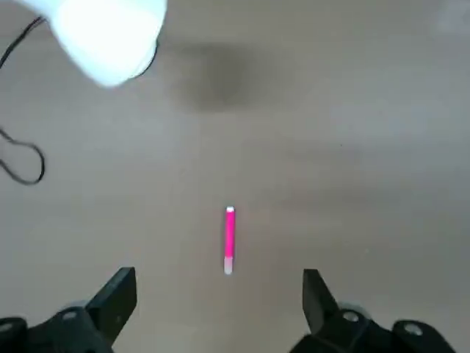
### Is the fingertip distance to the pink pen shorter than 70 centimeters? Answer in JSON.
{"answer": true}

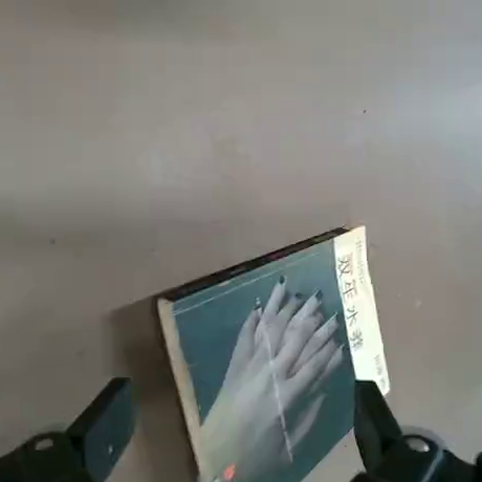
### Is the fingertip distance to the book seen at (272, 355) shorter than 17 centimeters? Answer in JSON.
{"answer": true}

